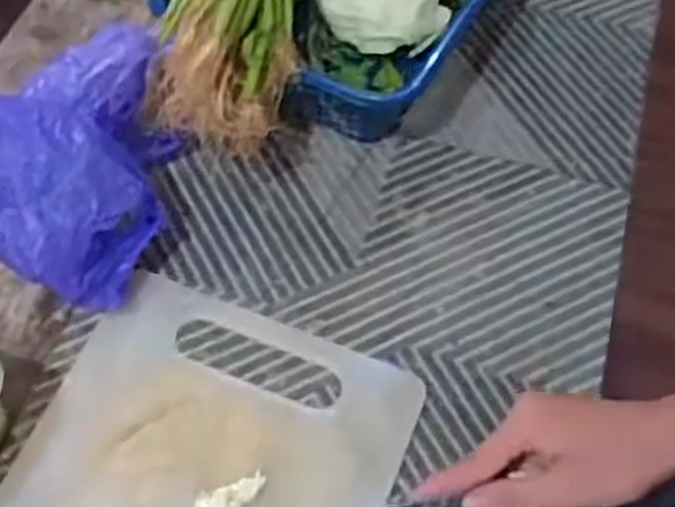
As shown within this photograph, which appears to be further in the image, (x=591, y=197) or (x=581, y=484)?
(x=591, y=197)

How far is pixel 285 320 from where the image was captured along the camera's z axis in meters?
0.685

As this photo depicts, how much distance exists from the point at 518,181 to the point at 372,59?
0.565 feet

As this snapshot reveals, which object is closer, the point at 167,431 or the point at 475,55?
the point at 167,431

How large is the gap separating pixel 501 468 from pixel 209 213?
31.8cm

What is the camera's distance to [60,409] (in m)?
0.641

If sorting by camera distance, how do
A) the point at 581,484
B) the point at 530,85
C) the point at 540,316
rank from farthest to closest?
the point at 530,85
the point at 540,316
the point at 581,484

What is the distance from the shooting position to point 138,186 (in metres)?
0.647

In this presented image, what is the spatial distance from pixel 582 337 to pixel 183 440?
0.312m

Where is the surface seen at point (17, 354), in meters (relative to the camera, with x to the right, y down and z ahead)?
(-0.246, 0.078, 0.670)

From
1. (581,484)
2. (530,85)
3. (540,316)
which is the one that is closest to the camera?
(581,484)

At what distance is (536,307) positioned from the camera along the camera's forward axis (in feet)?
2.335

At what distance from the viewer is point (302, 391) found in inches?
25.96

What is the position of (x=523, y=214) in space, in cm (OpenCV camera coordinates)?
(15.5, -3.3, 75.5)

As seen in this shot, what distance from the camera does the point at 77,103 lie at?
0.620 meters

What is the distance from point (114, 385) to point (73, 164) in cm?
16.7

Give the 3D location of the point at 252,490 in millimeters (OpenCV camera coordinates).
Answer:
(-59, 163, 611)

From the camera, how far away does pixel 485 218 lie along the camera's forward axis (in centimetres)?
75.0

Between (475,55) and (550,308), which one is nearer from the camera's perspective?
(550,308)

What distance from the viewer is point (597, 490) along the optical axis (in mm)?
535

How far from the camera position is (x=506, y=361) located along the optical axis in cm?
68.3

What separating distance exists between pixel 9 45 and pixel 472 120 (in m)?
0.442

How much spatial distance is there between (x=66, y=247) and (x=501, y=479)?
331 millimetres
